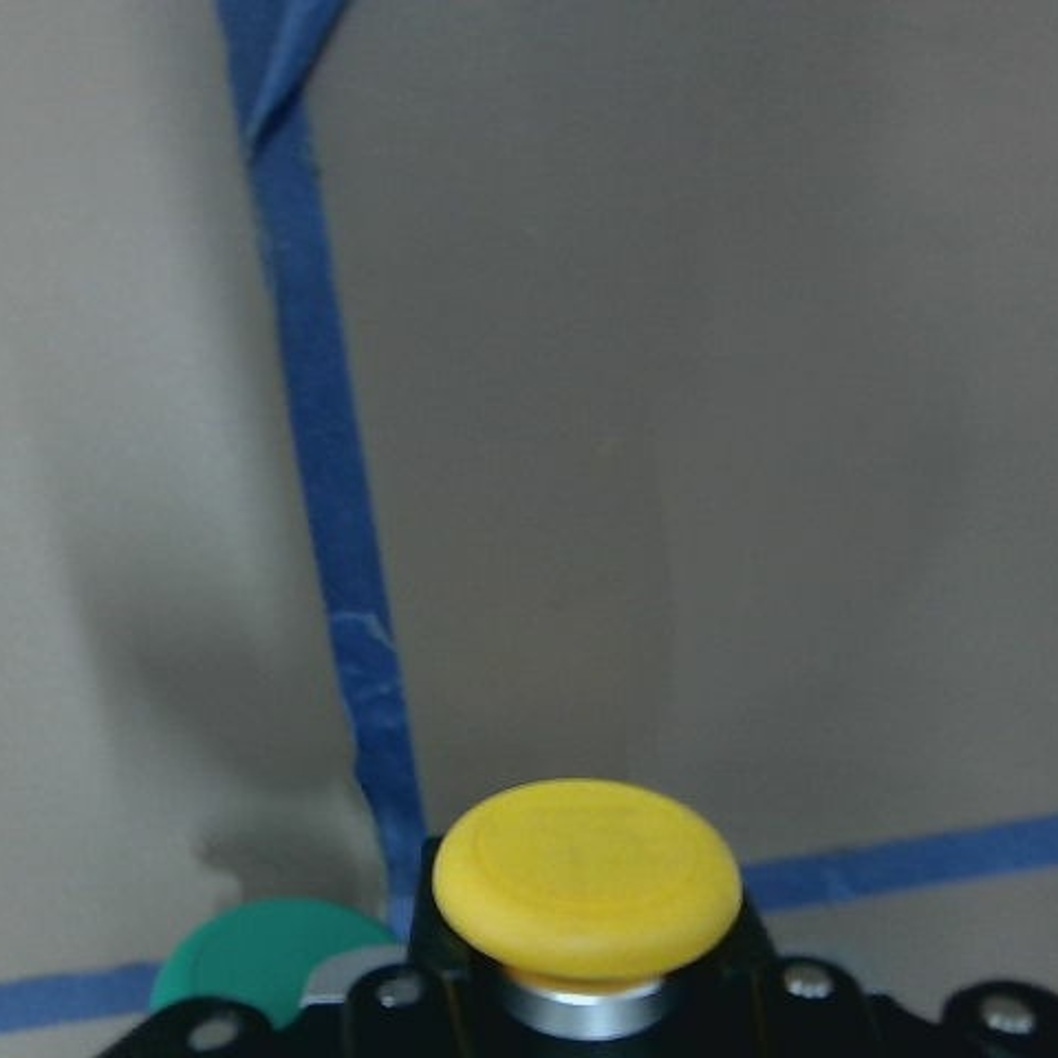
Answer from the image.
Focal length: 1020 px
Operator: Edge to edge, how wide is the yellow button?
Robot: roughly 3.9 centimetres
